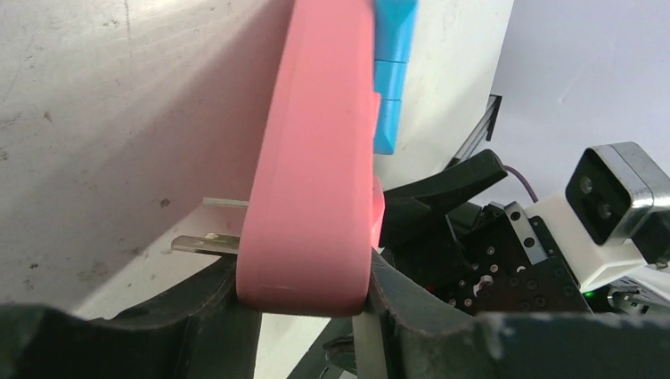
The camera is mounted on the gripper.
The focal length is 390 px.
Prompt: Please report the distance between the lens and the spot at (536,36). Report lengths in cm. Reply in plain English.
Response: It's about 61.8 centimeters away.

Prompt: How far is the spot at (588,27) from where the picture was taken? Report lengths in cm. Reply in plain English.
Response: Roughly 57.8 centimeters.

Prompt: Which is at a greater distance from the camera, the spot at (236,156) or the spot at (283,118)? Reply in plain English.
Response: Probably the spot at (236,156).

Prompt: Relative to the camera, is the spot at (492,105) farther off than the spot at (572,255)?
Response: yep

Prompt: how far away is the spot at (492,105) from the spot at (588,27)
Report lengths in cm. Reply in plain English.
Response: About 17.8 centimeters apart.

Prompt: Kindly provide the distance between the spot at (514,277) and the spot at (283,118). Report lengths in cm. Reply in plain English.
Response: That's roughly 17.9 centimeters.

